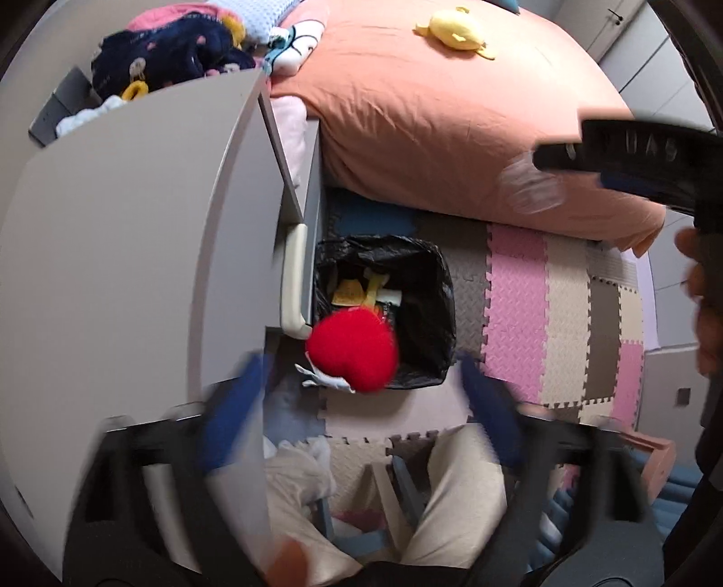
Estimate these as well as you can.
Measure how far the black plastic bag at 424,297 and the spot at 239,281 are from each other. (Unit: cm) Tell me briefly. Looks like 61.3 cm.
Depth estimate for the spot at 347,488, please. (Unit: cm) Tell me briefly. 74.9 cm or so.
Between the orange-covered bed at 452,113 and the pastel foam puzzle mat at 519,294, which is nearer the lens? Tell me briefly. I'd say the orange-covered bed.
